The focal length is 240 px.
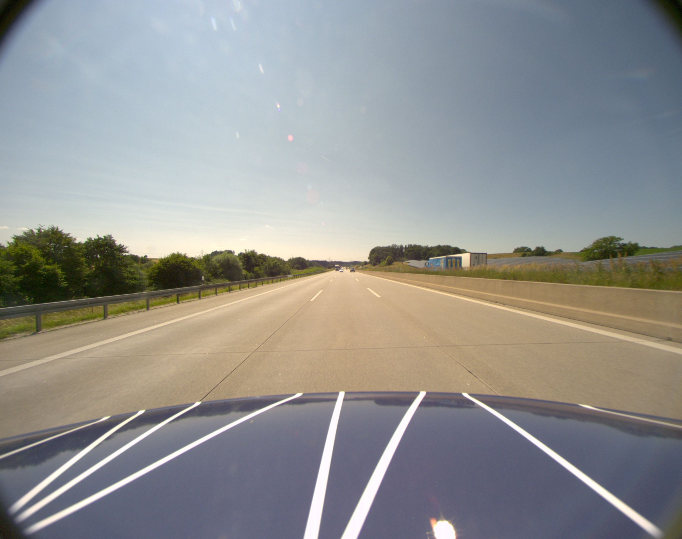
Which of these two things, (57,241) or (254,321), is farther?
(57,241)

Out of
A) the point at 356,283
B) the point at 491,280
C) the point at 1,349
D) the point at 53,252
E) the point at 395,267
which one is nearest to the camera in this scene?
the point at 1,349

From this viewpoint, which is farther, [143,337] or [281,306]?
[281,306]

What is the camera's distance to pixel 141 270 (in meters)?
59.1

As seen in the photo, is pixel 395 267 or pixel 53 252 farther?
pixel 53 252

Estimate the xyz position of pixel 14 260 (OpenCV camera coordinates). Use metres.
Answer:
(-39.49, -1.41, 28.88)

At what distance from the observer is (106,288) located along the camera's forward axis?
135ft

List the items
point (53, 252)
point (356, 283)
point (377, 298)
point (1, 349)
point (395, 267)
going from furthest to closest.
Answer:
point (53, 252)
point (395, 267)
point (356, 283)
point (377, 298)
point (1, 349)

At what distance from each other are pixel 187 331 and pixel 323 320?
156 inches

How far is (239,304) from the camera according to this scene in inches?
478

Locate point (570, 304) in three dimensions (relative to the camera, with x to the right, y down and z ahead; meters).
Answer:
(6.17, 0.86, 6.47)

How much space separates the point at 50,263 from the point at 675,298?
5453 cm

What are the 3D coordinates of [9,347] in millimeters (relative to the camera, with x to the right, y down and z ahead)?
(-8310, 1867, 5978)

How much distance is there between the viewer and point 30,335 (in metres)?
7.37

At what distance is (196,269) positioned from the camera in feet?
155

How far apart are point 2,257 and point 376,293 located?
144 ft

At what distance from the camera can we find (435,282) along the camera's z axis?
1616 centimetres

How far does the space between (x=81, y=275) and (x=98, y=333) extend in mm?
43742

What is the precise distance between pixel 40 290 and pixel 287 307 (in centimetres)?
4046

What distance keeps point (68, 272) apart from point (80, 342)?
142 ft

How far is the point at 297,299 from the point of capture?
1356 cm

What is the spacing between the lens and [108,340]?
635 centimetres

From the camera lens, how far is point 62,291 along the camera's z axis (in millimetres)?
34512
